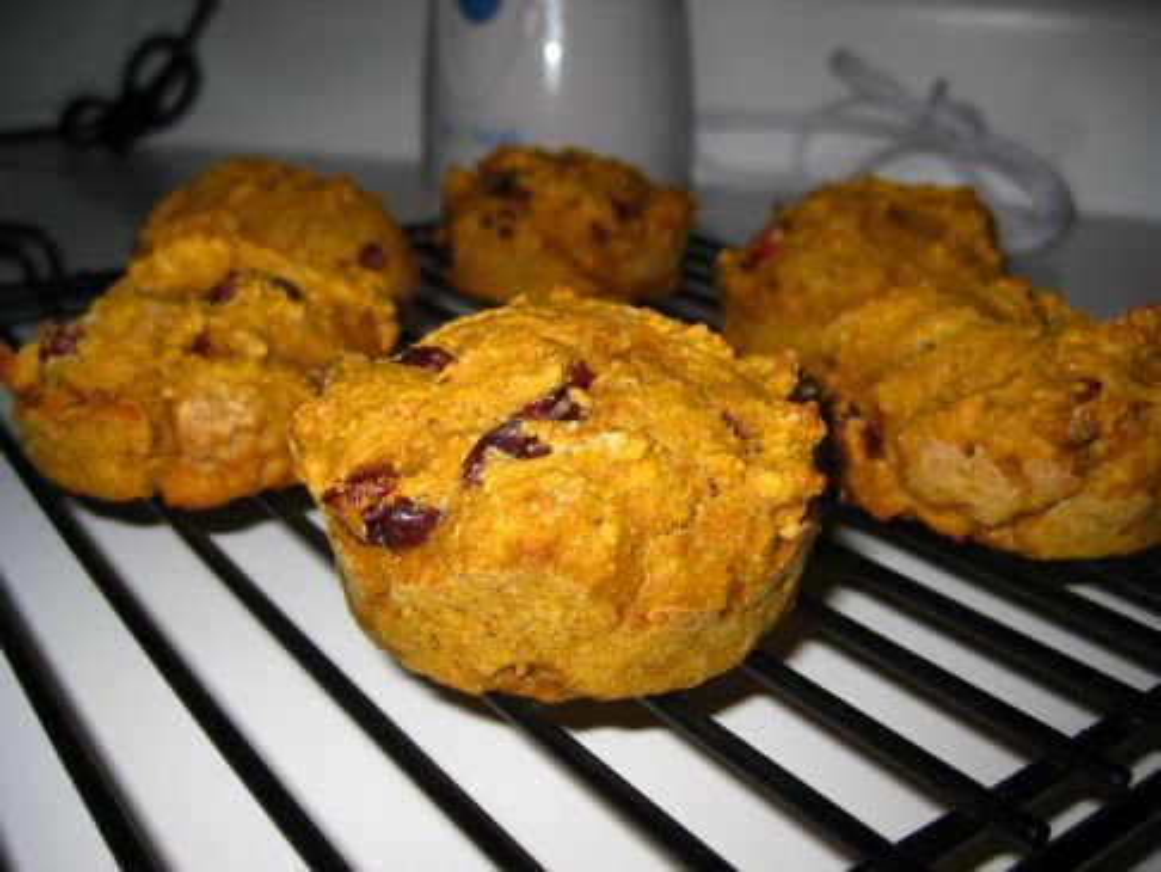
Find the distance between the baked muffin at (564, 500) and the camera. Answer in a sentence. Relative to the camera, the baked muffin at (564, 500) sits at a depth of 23.3 cm.
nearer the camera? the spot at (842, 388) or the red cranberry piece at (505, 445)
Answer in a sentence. Between the spot at (842, 388) and the red cranberry piece at (505, 445), the one closer to the camera is the red cranberry piece at (505, 445).
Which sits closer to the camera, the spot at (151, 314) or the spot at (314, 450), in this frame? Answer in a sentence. Depth-wise, of the spot at (151, 314) and the spot at (314, 450), the nearer is the spot at (314, 450).
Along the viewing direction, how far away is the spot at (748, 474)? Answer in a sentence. In camera coordinates, the spot at (748, 474) has a depth of 24.5 cm.
